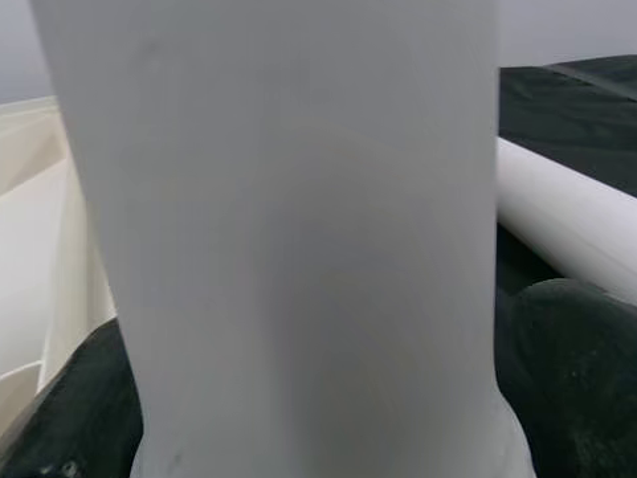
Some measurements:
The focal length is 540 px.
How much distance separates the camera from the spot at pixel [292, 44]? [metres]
0.046
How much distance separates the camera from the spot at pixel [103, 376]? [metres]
0.065
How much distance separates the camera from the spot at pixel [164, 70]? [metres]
0.048
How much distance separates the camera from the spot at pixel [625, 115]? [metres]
0.323
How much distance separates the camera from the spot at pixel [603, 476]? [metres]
0.064
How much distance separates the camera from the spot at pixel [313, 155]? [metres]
0.049
